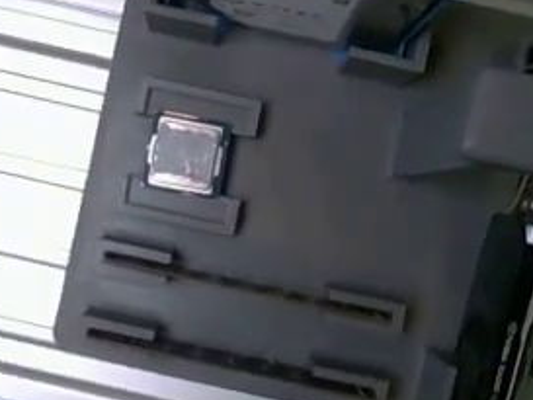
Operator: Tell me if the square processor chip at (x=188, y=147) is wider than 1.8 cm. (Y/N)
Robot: Y.
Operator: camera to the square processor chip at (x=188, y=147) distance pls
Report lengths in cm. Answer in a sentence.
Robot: The distance between the lens and the square processor chip at (x=188, y=147) is 35.9 cm.
